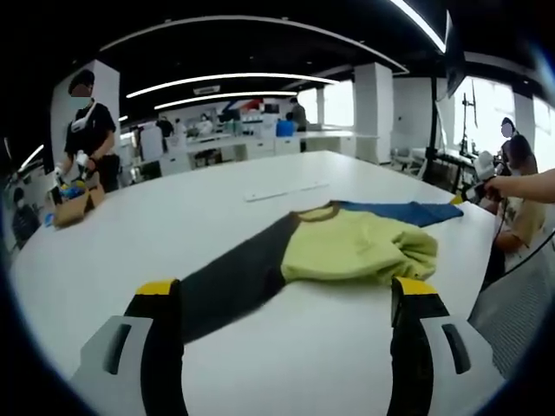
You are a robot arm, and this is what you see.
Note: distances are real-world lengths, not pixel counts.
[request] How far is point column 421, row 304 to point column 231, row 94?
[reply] About 655.3 cm
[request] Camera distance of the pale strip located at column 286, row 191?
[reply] About 59.3 cm
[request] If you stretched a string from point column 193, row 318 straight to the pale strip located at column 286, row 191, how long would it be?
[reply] About 46.6 cm
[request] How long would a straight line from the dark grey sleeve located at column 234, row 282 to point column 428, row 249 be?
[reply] About 35.7 cm
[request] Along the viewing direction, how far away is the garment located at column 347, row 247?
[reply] About 31.0 cm
